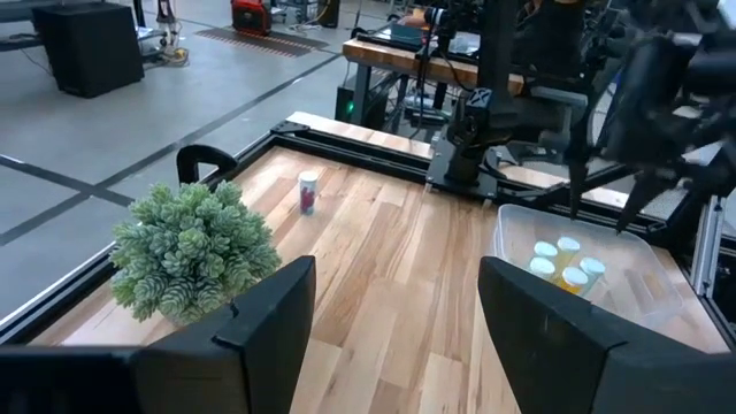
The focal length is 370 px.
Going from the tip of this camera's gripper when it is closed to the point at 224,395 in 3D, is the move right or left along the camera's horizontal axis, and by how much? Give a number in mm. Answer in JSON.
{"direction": "left", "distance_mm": 30}

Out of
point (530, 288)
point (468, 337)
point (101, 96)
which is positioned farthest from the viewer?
point (101, 96)

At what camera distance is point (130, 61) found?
9.751ft

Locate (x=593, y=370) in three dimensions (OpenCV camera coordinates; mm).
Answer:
(38, 27, 62)

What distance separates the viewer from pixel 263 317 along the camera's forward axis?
0.221ft

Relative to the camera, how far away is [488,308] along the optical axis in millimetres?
100

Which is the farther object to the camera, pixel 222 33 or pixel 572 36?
pixel 222 33

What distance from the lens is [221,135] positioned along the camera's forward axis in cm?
252.8

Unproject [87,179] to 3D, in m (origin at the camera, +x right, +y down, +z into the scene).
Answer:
(-1.465, -0.156, 1.912)

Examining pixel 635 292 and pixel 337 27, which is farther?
pixel 337 27

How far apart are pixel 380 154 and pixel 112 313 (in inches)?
19.66

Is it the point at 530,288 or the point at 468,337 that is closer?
the point at 530,288

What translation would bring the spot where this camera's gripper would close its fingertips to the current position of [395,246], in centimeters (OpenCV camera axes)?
(2.5, 3.3, 42.3)

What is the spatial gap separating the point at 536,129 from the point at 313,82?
342.5 centimetres

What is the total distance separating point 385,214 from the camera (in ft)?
1.95

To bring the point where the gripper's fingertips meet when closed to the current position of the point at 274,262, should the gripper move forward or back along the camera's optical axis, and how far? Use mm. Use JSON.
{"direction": "forward", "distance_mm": 262}

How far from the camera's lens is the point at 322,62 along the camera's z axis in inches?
169.01

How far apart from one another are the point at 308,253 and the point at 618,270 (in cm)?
43.0

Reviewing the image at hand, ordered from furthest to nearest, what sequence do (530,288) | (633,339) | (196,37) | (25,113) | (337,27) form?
(337,27) > (196,37) > (25,113) > (530,288) > (633,339)

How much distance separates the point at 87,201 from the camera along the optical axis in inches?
69.96

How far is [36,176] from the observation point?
1882mm

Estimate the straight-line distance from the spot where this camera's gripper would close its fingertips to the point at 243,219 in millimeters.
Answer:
279

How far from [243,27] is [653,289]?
5.48m

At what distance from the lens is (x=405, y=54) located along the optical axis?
160.3 centimetres

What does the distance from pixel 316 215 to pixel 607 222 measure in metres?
0.49

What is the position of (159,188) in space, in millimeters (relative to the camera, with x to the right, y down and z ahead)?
(-186, -19, 327)

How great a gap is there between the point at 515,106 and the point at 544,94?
0.147 feet
